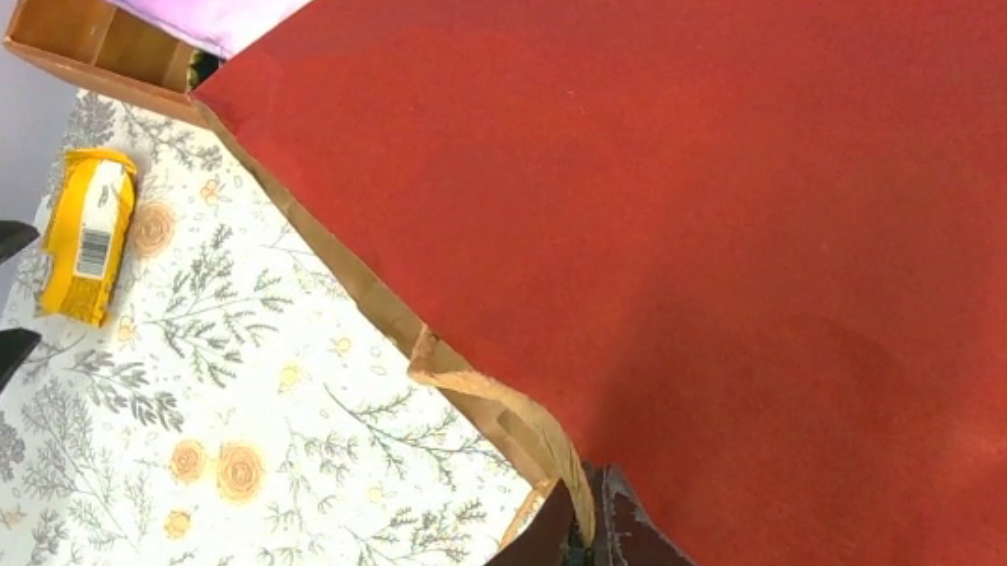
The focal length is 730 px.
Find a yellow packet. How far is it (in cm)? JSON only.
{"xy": [86, 232], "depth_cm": 46.9}
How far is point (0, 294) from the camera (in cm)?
51.9
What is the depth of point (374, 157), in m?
0.20
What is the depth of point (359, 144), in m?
0.20
